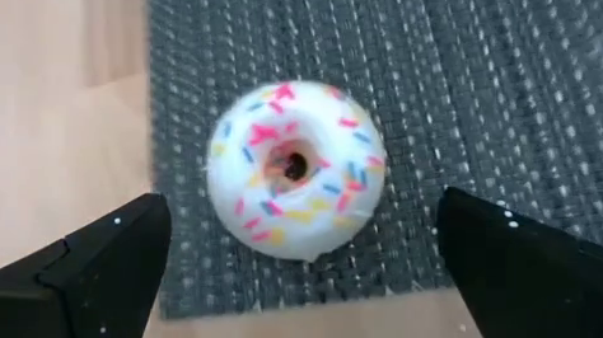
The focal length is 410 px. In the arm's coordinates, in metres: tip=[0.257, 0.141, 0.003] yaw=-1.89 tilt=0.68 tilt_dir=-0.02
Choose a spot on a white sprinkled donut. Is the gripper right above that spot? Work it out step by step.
White sprinkled donut: pixel (297, 168)
Spot straight below the gripper: (303, 203)
Error right in the picture ≈ -0.001 m
Error up in the picture ≈ 0.009 m
Picture right, in the arm's axes = (cos(yaw), sin(yaw)) = (cos(-1.89), sin(-1.89)) = (-0.314, -0.949)
Picture up, in the arm's axes = (-sin(yaw), cos(yaw)) = (0.949, -0.314)
Move = error right · picture right + error up · picture up = -0.001 · (-0.314, -0.949) + 0.009 · (0.949, -0.314) = (0.009, -0.002) m
Target = tip + move = (0.257, 0.141) + (0.009, -0.002) = (0.266, 0.139) m
Length of the move = √(0.009² + (-0.002)²) = 0.009 m
Lined up (within 0.02 m)? 0.009 < 0.02, so yes
